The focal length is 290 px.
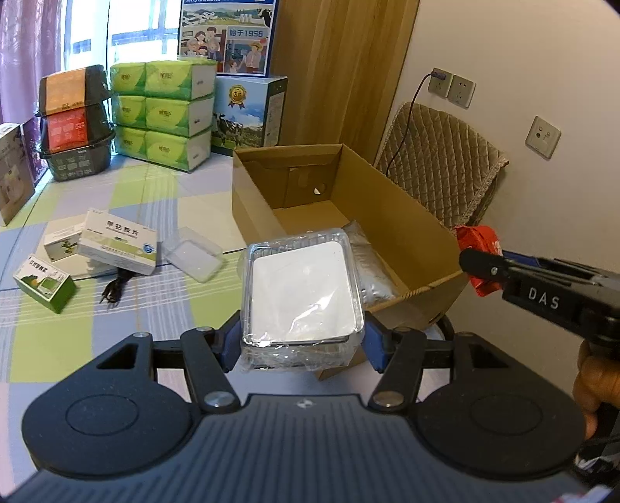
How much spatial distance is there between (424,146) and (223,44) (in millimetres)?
642

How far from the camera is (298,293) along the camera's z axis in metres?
0.147

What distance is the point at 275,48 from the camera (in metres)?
0.646

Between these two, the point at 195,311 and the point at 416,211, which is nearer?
the point at 195,311

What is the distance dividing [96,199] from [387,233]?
1.888ft

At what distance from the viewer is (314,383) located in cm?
31.0

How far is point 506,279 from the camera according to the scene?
0.449 feet

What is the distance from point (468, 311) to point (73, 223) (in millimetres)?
1106

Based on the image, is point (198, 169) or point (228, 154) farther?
point (228, 154)

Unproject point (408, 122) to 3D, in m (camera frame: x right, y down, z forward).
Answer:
(0.321, -0.388, 0.796)

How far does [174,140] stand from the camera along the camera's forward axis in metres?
0.555

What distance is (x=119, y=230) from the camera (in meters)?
0.361

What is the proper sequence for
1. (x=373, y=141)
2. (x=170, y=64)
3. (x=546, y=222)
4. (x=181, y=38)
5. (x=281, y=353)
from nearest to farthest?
(x=281, y=353)
(x=170, y=64)
(x=181, y=38)
(x=546, y=222)
(x=373, y=141)

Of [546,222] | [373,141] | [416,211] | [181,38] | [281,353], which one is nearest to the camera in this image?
[281,353]

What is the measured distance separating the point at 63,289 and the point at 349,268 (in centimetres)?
39.9

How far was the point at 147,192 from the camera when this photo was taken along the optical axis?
53.0cm

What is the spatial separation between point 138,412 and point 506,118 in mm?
889

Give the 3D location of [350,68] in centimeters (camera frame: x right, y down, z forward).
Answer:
(14.4, -56.4, 78.0)

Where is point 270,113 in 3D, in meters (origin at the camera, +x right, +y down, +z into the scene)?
(-0.079, -0.315, 0.626)

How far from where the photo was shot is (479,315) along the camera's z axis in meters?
0.805

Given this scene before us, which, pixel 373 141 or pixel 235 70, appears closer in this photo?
pixel 235 70

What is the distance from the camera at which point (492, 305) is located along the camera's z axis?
757 mm

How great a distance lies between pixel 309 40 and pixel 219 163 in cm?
43.8
